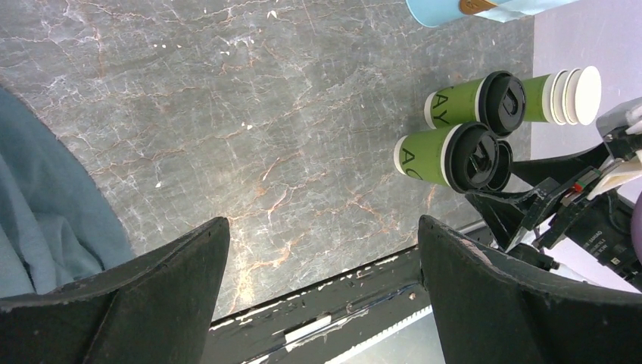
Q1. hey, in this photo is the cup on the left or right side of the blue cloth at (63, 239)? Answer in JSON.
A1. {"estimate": "right"}

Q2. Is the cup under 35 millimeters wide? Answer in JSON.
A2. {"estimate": false}

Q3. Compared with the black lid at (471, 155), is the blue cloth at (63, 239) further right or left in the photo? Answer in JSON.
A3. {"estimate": "left"}

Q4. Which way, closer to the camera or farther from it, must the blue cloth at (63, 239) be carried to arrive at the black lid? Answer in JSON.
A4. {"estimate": "farther"}

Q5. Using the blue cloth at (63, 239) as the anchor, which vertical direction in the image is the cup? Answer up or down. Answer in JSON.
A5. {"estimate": "up"}

